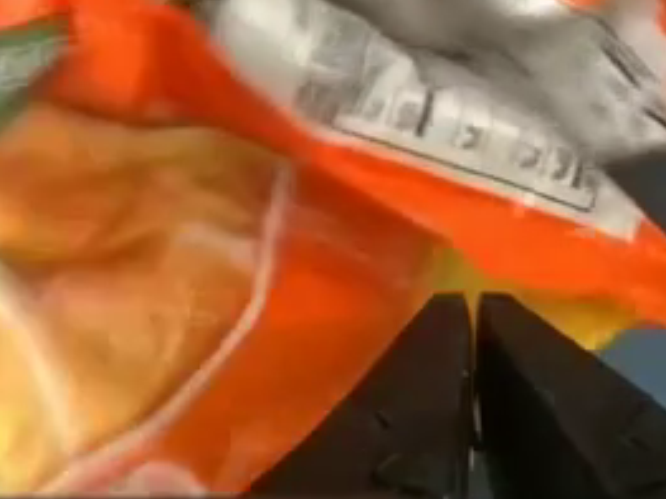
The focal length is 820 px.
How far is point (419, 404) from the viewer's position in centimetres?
7.3

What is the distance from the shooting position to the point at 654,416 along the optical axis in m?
0.070

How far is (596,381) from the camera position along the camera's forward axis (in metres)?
0.077

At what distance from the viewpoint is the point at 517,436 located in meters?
0.081

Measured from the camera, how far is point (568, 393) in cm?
7.5

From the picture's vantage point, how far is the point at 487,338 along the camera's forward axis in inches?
3.60

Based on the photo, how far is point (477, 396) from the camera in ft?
0.301

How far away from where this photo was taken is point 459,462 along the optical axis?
67 millimetres
